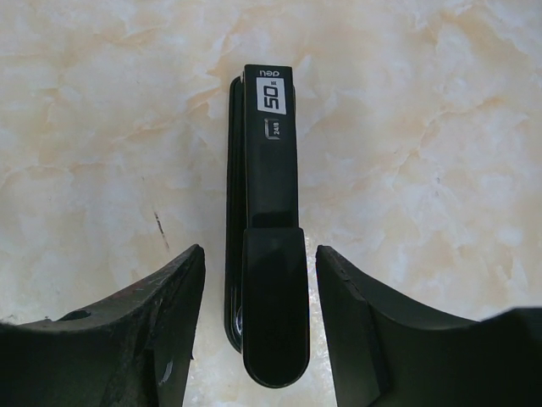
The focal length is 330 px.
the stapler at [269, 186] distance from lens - 0.147 meters.
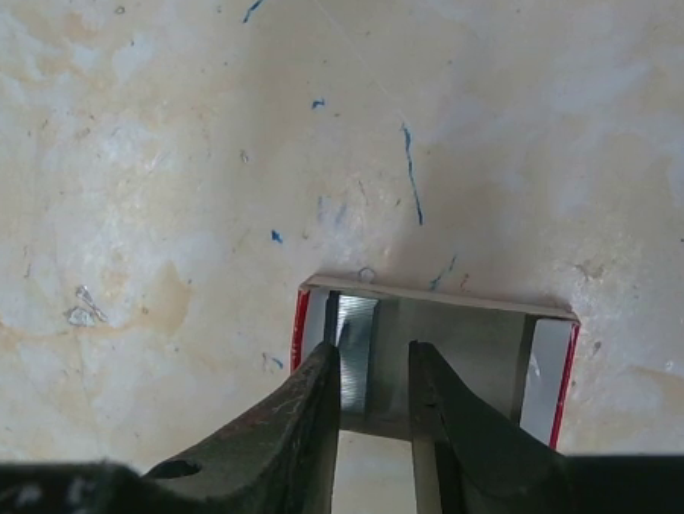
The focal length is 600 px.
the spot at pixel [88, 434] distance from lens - 0.181 meters.
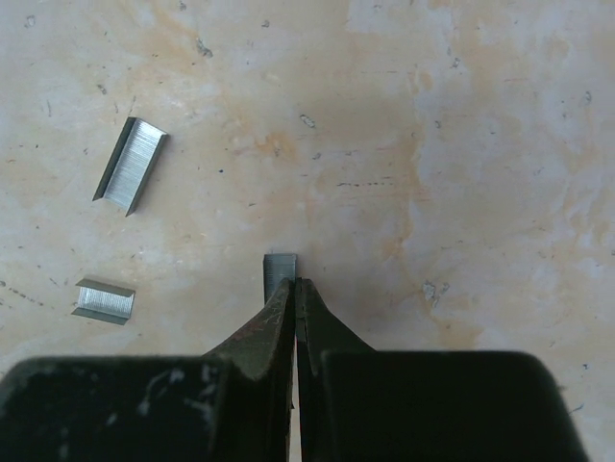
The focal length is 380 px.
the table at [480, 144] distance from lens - 0.145 meters.
